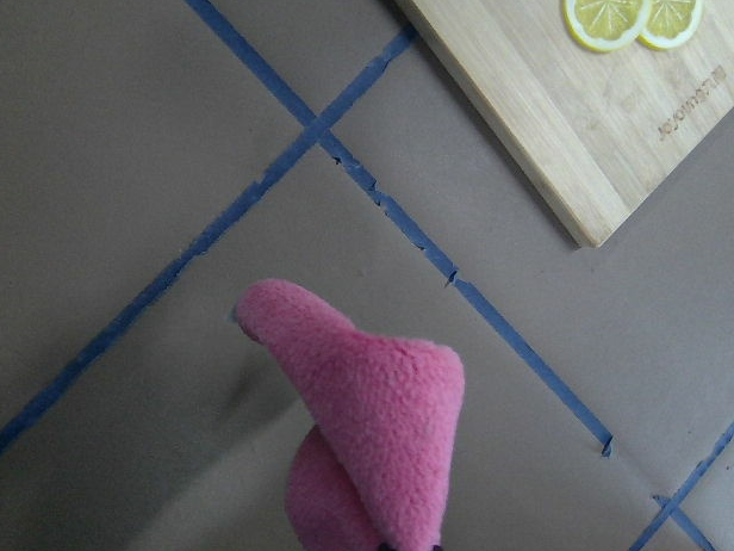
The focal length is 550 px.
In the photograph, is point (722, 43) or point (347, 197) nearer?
point (347, 197)

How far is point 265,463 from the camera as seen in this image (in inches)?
13.35

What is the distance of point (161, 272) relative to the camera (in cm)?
31.2

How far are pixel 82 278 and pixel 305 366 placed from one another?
19.5 centimetres

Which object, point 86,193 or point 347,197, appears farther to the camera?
point 347,197

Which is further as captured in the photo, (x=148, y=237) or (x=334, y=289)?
(x=334, y=289)

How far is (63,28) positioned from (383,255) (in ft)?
0.686

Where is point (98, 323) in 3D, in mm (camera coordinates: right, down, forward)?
(-148, 27, 306)

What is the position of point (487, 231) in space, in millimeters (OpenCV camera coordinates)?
(78, -28, 359)

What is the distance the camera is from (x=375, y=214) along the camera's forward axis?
0.338 meters

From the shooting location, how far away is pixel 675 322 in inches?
16.03

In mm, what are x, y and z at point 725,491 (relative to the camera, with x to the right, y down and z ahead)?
(290, 175, 442)

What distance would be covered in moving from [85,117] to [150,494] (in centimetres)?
21.4

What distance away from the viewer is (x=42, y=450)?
1.004 feet

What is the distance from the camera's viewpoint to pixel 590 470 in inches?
15.85

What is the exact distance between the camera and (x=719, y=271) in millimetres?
413

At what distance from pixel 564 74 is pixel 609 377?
0.212 metres

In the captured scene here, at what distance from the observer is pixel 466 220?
0.354 meters

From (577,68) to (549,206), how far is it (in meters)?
0.087

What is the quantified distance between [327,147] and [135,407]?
0.609ft

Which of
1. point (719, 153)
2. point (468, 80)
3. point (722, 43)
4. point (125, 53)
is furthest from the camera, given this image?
point (719, 153)

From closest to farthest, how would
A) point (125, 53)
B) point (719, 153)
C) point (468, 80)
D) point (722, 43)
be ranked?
point (125, 53)
point (468, 80)
point (722, 43)
point (719, 153)

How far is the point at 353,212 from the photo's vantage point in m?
0.335
